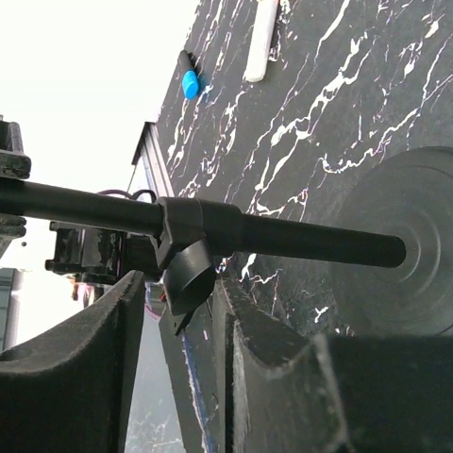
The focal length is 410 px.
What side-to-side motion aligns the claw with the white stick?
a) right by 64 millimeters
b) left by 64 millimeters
a)

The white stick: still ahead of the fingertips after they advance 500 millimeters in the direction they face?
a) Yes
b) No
b)

